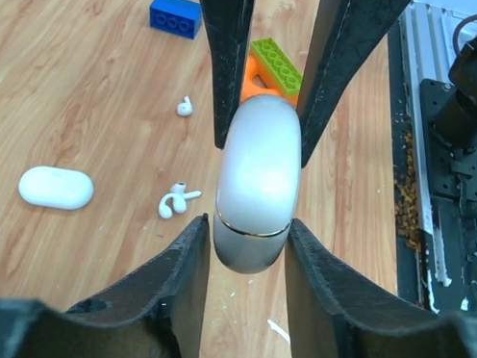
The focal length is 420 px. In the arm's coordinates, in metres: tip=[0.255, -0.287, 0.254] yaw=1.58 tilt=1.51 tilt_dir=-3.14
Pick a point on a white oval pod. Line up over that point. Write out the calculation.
White oval pod: pixel (260, 174)
Going straight down, the gripper lands at: (247, 224)
Offset right in the image ≈ -0.002 m
Offset up in the image ≈ -0.010 m, ignoring height (the point only appears above the landing spot because of the viewpoint)
Image right, in the arm's axes = (cos(yaw), sin(yaw)) = (cos(1.58), sin(1.58)) = (-0.009, 1.000)
Image up, in the arm's axes = (-sin(yaw), cos(yaw)) = (-1.000, -0.009)
Move = offset right · image right + offset up · image up = -0.002 · (-0.009, 1.000) + (-0.010) · (-1.000, -0.009) = (0.010, -0.002) m
New position = tip + move = (0.255, -0.287) + (0.010, -0.002) = (0.265, -0.289) m
Length of the move = √(0.010² + (-0.002)²) = 0.010 m
Lined up to begin with (within 0.02 m)? 0.010 < 0.02, so yes
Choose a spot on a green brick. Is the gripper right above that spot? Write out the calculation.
Green brick: pixel (273, 61)
Going straight down, the gripper lands at: (247, 224)
Offset right in the image ≈ 0.055 m
Offset up in the image ≈ 0.352 m
Image right, in the arm's axes = (cos(yaw), sin(yaw)) = (cos(1.58), sin(1.58)) = (-0.009, 1.000)
Image up, in the arm's axes = (-sin(yaw), cos(yaw)) = (-1.000, -0.009)
Move = offset right · image right + offset up · image up = 0.055 · (-0.009, 1.000) + 0.352 · (-1.000, -0.009) = (-0.352, 0.052) m
New position = tip + move = (0.255, -0.287) + (-0.352, 0.052) = (-0.097, -0.235) m
Length of the move = √((-0.352)² + 0.052²) = 0.356 m
Lined up (within 0.02 m)? 0.356 ≥ 0.02, so no
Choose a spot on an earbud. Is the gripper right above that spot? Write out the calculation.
Earbud: pixel (186, 107)
Going straight down, the gripper lands at: (247, 224)
Offset right in the image ≈ -0.046 m
Offset up in the image ≈ 0.276 m
Image right, in the arm's axes = (cos(yaw), sin(yaw)) = (cos(1.58), sin(1.58)) = (-0.009, 1.000)
Image up, in the arm's axes = (-sin(yaw), cos(yaw)) = (-1.000, -0.009)
Move = offset right · image right + offset up · image up = -0.046 · (-0.009, 1.000) + 0.276 · (-1.000, -0.009) = (-0.276, -0.048) m
New position = tip + move = (0.255, -0.287) + (-0.276, -0.048) = (-0.021, -0.335) m
Length of the move = √((-0.276)² + (-0.048)²) = 0.280 m
Lined up (within 0.02 m)? 0.280 ≥ 0.02, so no
